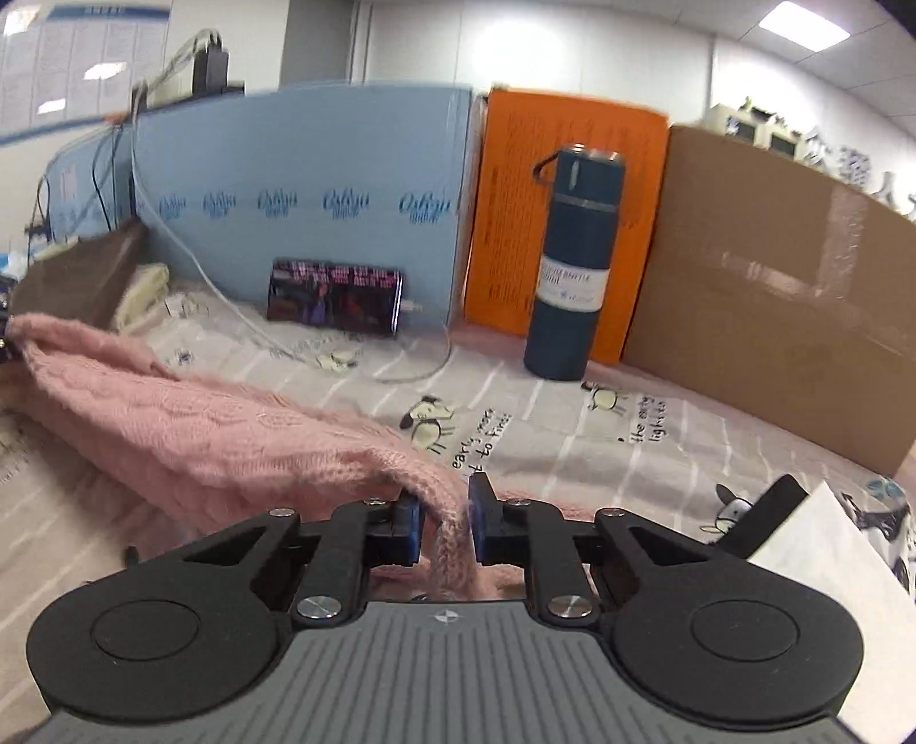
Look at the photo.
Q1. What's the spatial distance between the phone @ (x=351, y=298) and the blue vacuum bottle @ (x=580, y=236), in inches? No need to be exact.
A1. 10 inches.

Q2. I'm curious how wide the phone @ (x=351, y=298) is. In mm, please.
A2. 70 millimetres.

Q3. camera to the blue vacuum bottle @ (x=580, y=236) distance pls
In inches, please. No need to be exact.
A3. 13 inches.

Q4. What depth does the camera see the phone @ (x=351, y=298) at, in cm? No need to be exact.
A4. 45 centimetres.

